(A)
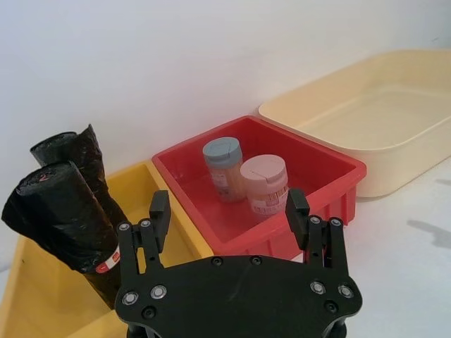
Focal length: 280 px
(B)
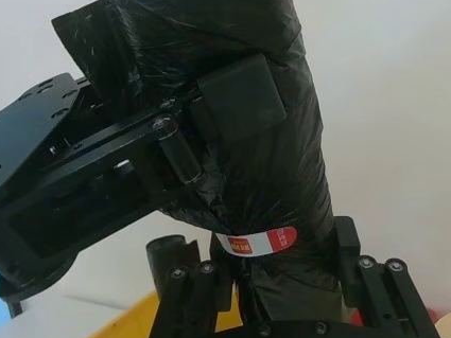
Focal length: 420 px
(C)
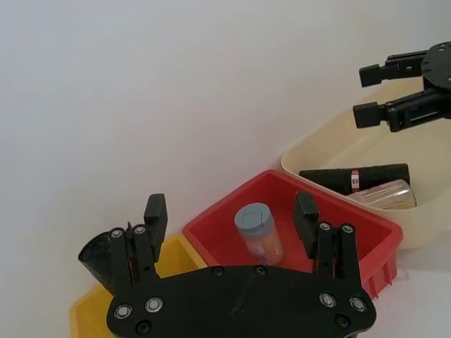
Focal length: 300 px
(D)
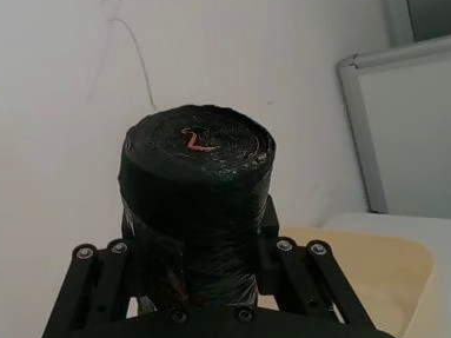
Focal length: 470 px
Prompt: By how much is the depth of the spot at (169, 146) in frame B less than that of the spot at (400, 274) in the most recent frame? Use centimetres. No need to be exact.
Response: 57 cm

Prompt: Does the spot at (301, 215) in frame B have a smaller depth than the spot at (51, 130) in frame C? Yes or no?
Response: yes

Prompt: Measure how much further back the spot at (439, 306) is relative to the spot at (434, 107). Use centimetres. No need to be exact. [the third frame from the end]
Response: around 6 cm

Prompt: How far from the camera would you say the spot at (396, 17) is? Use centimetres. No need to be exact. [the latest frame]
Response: around 155 cm

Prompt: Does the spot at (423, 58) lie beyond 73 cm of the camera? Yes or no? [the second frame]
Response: no

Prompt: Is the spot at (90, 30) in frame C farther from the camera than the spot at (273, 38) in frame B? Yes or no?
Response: yes

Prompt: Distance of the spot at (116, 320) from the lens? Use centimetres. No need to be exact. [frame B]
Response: around 51 cm

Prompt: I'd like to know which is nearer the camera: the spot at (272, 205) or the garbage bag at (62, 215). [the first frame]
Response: the garbage bag at (62, 215)

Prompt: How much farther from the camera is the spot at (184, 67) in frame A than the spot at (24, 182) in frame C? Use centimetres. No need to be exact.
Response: 6 cm

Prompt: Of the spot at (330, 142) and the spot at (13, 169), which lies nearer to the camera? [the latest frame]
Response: the spot at (13, 169)

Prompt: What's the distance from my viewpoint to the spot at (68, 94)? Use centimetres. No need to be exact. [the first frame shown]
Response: around 35 cm

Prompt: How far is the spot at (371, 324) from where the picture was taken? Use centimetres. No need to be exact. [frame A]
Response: around 23 cm

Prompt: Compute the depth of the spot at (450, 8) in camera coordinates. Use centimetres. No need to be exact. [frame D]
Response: around 152 cm

